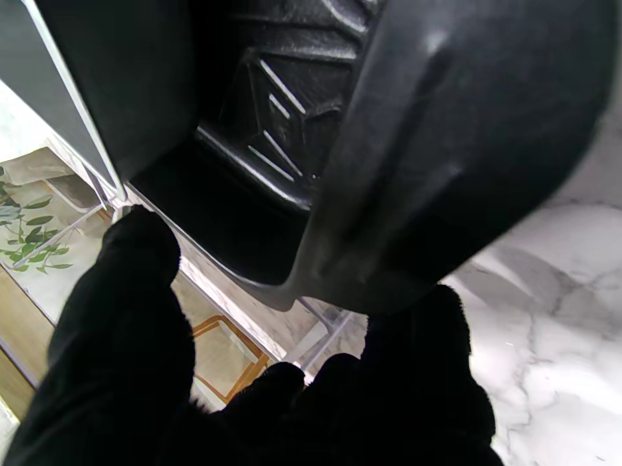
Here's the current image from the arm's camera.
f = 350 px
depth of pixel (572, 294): 0.137 meters
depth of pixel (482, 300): 0.168 meters
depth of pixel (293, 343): 0.412 meters
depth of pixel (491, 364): 0.194 meters
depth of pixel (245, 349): 0.750 meters
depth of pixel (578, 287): 0.134 meters
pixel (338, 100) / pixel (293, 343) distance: 0.327 meters
